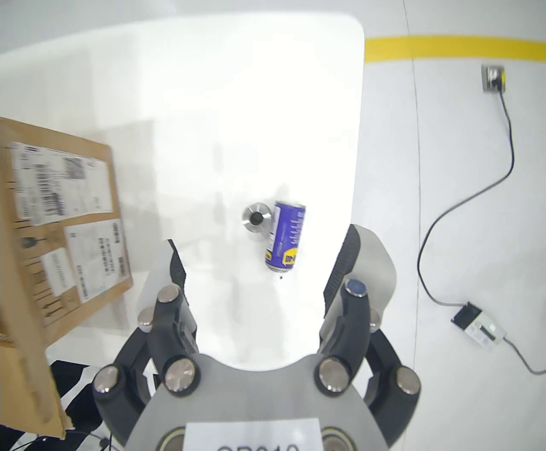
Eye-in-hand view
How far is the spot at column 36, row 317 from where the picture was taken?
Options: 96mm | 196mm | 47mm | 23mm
196mm
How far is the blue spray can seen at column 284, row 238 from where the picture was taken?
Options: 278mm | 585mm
278mm
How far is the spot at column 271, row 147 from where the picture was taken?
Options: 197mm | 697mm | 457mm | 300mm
300mm
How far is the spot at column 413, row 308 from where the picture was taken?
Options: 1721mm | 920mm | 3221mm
920mm
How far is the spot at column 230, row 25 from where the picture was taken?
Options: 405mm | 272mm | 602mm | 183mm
272mm
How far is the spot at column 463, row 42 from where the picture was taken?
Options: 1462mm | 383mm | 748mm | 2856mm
748mm
